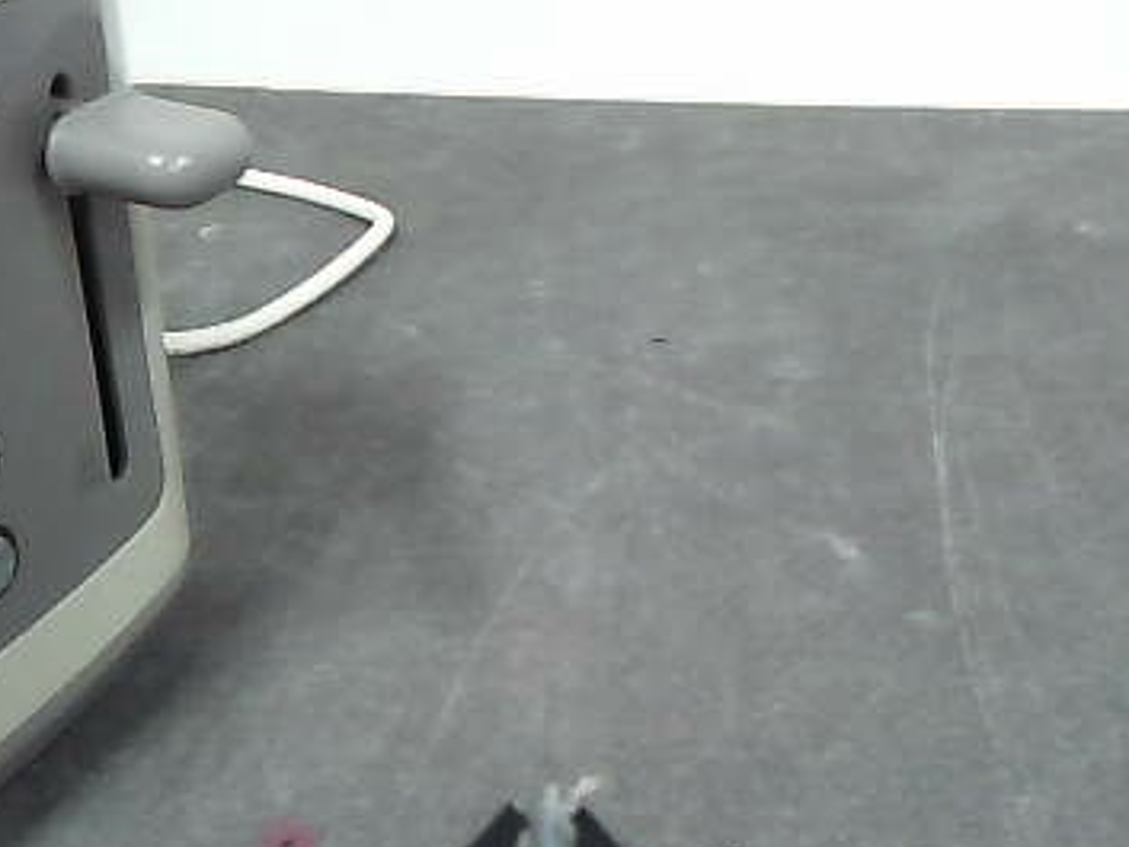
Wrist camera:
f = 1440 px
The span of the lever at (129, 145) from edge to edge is 3 centimeters.
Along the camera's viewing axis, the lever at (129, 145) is 24 centimeters out.
